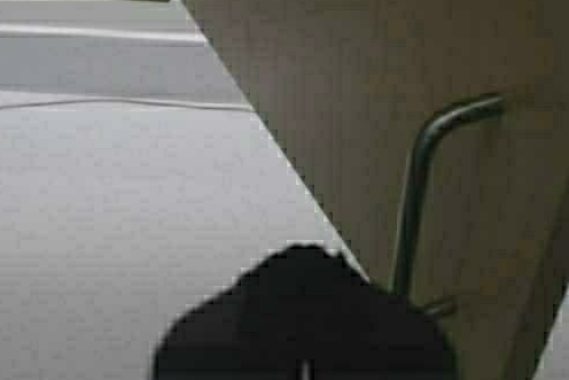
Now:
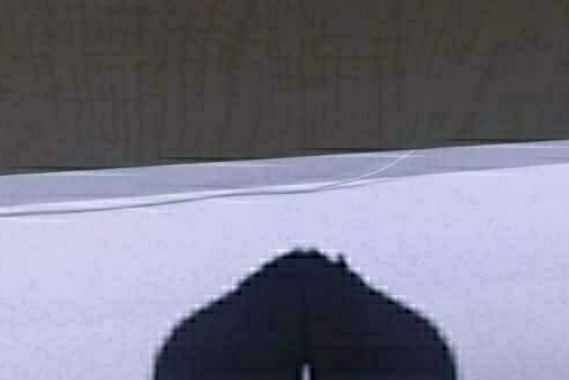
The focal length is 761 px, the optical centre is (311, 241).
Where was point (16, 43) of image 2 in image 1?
out of view
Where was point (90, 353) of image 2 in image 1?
[271, 213]
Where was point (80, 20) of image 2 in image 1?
out of view
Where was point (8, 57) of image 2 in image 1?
out of view
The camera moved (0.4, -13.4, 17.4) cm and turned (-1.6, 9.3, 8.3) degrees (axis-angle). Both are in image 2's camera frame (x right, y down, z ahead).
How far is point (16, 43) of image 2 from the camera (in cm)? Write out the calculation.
In image 1: out of view, so can't triangulate
Estimated depth ≈ 33.0 cm
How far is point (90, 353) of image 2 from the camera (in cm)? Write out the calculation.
In image 1: (271, 213)
Lens distortion: small
Without the rotation = (271, 213) rotated by (1.6, -9.3, -8.3) degrees = (140, 206)
Shift in y = 206 − 353 = -147 px
Pixels from centre = 206 − 241 = -35 px
Depth = (focal length × move down − pixels from centre × move ahead) ÷ shift = (761 × (-13.4) − (-35) × 17.4) ÷ (-147) = (-10197.4 − (-609)) ÷ (-147) = -9588.4 ÷ (-147) = 65.2 cm
